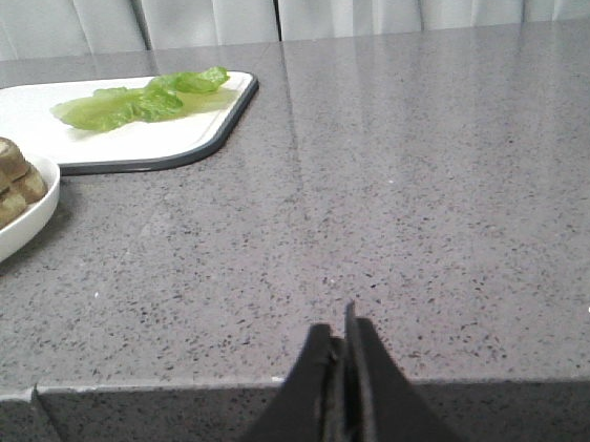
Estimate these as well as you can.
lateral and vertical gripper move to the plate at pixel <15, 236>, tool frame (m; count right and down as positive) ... (-0.178, 0.038)
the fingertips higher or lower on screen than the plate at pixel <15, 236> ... lower
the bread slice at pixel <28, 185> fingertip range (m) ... 0.299
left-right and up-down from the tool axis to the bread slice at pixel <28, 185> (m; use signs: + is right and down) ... (-0.199, 0.025)
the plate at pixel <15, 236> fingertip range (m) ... 0.246
